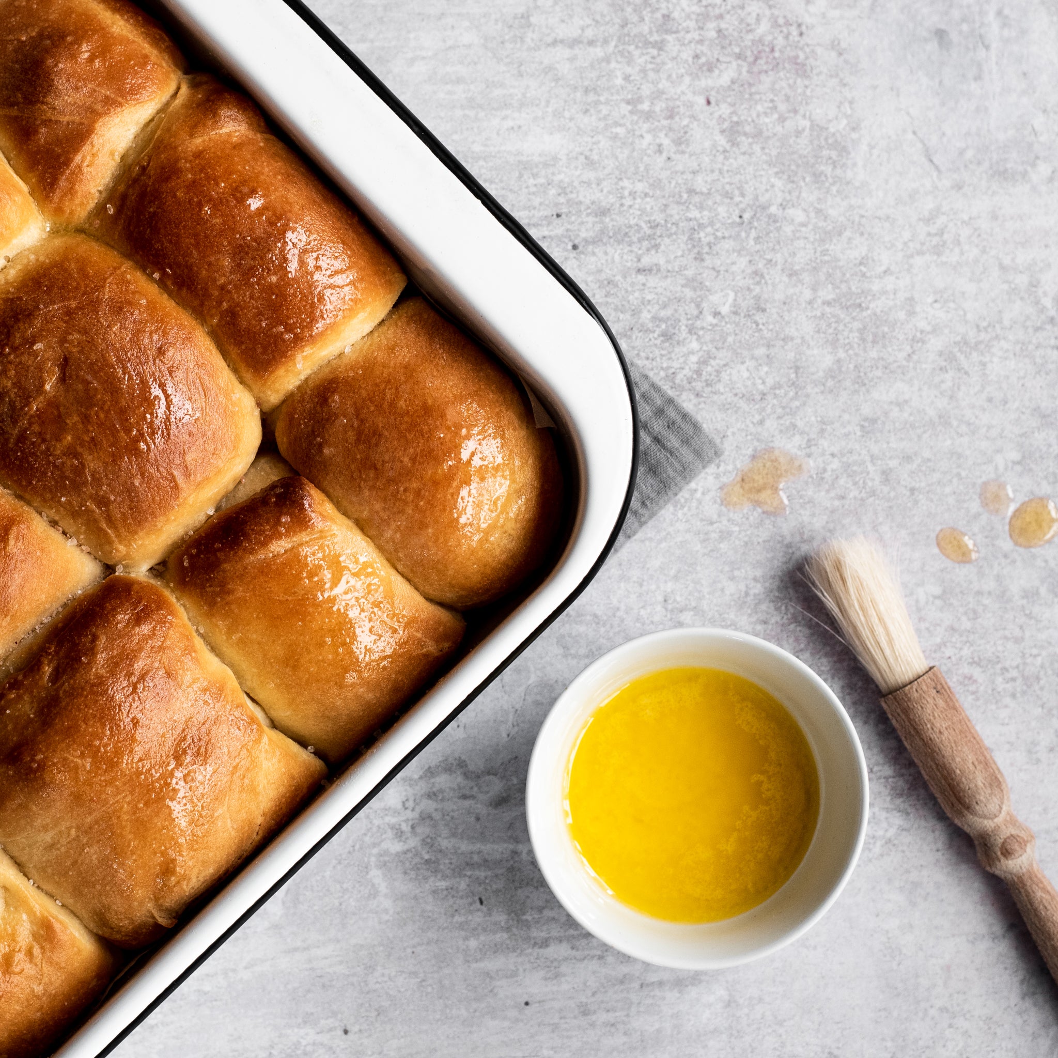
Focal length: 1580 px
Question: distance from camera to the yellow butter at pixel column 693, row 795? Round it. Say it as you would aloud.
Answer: Forty-six centimetres

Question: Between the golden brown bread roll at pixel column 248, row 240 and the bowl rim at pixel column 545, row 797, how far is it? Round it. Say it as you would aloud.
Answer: Eighteen centimetres

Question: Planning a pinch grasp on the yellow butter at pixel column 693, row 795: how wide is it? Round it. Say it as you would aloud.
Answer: Seven centimetres

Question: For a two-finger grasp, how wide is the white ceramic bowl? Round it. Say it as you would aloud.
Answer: Ten centimetres

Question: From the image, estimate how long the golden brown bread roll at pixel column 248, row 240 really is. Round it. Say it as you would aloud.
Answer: Seven centimetres

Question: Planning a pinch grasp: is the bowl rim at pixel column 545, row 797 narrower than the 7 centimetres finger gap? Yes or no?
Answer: No

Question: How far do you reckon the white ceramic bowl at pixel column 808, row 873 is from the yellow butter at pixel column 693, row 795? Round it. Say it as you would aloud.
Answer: Four centimetres

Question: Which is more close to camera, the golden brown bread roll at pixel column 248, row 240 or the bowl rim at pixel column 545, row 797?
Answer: The golden brown bread roll

